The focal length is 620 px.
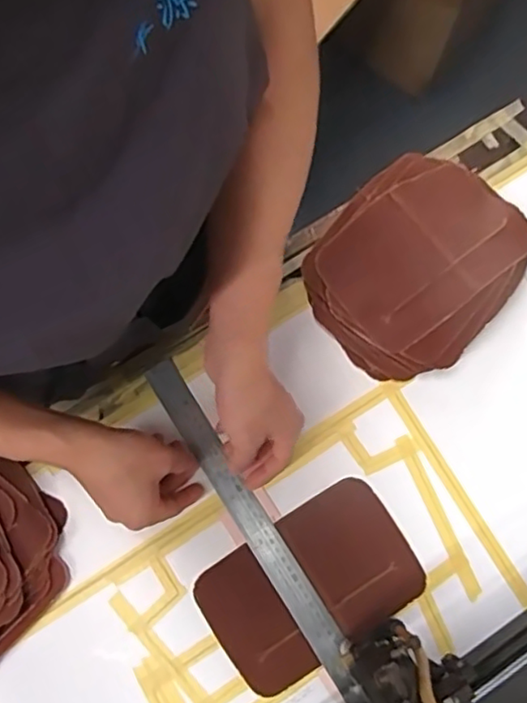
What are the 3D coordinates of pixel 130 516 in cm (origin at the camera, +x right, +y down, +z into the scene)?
(-11.0, 13.7, 50.5)

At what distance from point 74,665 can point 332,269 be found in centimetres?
44.1

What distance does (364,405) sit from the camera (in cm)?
62.4

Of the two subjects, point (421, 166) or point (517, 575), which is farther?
point (421, 166)

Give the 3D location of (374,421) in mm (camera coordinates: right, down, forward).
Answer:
(111, 71, 617)

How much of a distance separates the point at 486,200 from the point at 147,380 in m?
0.376

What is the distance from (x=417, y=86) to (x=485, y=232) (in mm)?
986

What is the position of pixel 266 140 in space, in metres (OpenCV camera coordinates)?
(0.002, -0.141, 0.436)

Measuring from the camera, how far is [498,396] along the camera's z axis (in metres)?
0.633

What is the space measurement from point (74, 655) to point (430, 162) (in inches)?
22.95

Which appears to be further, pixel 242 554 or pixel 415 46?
pixel 415 46

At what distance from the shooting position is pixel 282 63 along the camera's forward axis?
0.421 meters

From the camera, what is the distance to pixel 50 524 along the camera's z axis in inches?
21.63

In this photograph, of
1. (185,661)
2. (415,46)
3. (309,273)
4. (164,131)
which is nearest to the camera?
(164,131)

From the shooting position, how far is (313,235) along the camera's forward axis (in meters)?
0.661

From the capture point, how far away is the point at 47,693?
1.732ft

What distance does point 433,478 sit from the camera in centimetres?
60.4

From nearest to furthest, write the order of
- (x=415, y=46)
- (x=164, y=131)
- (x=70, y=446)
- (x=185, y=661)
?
(x=164, y=131) < (x=70, y=446) < (x=185, y=661) < (x=415, y=46)

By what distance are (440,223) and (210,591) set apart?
1.337 ft

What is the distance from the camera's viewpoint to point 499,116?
707 millimetres

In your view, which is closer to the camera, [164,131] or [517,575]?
[164,131]

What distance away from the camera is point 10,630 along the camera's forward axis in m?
0.525

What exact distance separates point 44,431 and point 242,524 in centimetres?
21.4
